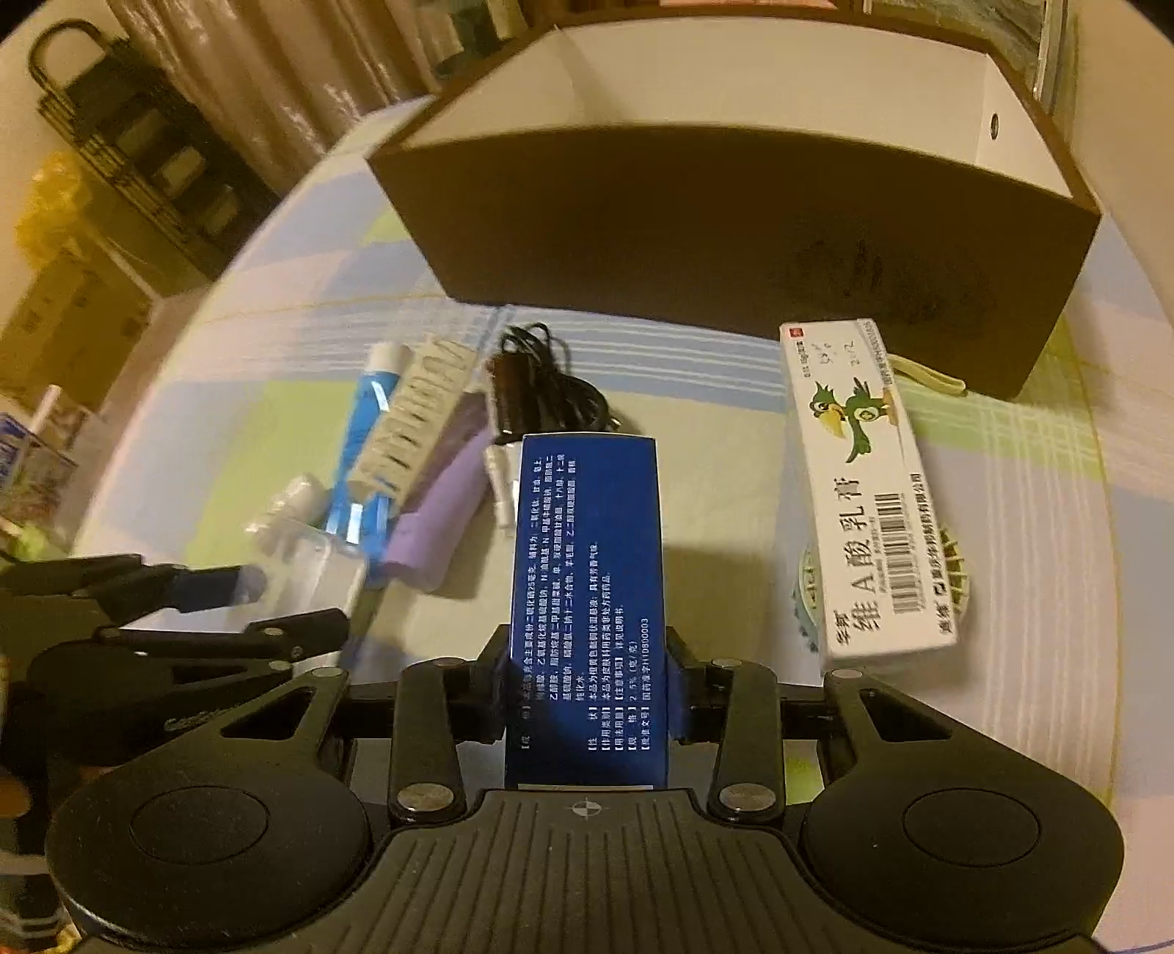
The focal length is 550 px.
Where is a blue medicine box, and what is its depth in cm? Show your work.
Position in the image: (587, 587)
Edges: (511, 609), (665, 610)
Size in the image = √((665 − 511)² + (610 − 609)²) = 154 px
Real size ≈ 3.4 cm
Distance = focal length × real size ÷ size in the image = 550 × 3.4 ÷ 154 = 12.1 cm
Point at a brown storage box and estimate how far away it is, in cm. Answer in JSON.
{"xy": [734, 219], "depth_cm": 19.7}
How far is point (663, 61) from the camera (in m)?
0.324
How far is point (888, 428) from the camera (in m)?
0.156
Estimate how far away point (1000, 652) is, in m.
0.166
